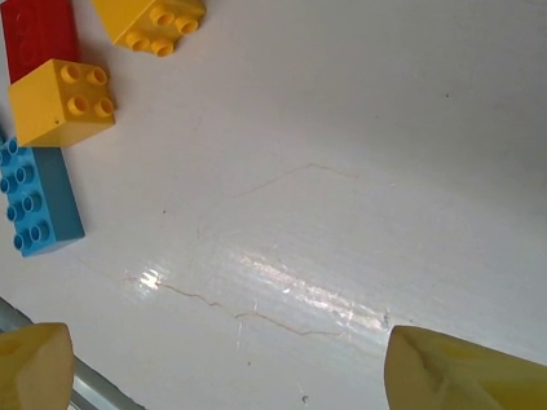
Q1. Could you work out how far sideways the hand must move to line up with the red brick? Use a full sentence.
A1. I need to move sideways to line up with the red brick, and the move is 0.094 metres to the left.

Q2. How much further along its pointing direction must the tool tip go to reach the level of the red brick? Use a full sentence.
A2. The approach depth from the fingertips to the red brick is about 0.190 metres.

